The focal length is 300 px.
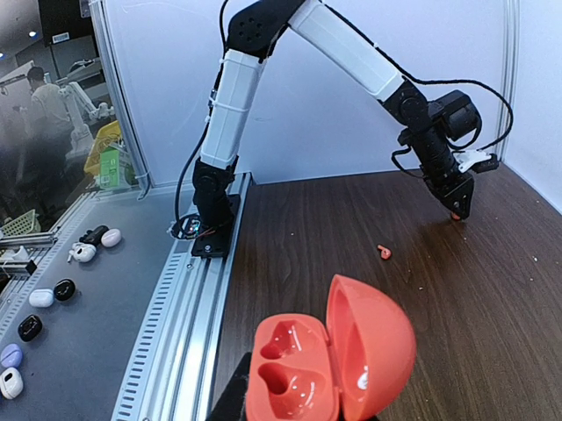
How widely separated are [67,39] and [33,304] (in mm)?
671

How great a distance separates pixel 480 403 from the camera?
235mm

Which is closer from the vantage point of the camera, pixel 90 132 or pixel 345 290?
pixel 345 290

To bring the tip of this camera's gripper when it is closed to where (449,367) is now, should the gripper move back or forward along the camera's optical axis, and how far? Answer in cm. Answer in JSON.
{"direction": "forward", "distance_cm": 19.3}

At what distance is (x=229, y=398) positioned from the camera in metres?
0.064

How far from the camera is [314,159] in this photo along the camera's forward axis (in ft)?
2.440

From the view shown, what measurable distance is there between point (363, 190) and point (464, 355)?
41.1 cm

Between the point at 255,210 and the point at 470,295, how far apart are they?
0.437 meters

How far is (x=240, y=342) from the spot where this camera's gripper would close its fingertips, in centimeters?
30.1

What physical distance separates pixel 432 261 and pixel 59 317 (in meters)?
0.651

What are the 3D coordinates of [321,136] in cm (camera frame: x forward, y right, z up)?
(71.0, 8.9, 17.6)

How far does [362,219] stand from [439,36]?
484 mm

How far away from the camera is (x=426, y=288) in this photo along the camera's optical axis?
39.3 cm

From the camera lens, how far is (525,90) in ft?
1.802

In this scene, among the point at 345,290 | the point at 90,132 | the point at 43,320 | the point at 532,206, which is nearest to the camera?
the point at 345,290

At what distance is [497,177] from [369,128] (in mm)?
356

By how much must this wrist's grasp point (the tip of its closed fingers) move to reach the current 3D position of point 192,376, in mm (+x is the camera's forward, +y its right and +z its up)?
(226, -117, -155)

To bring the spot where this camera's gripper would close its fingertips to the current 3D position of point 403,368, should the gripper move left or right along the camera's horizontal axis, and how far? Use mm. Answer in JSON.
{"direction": "right", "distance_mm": 21}

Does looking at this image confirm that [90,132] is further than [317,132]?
Yes

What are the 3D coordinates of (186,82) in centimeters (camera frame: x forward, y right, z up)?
(62.9, -23.1, 29.6)

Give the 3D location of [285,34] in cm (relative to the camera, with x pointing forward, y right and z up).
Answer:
(57.6, 0.1, 38.0)

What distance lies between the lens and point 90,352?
34.6 centimetres

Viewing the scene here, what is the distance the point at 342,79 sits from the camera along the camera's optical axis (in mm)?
631

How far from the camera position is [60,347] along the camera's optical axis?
1.146 feet

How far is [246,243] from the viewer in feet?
1.751

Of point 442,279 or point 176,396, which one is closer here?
point 176,396

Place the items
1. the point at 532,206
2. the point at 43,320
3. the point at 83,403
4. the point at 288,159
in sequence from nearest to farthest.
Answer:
the point at 83,403, the point at 43,320, the point at 532,206, the point at 288,159
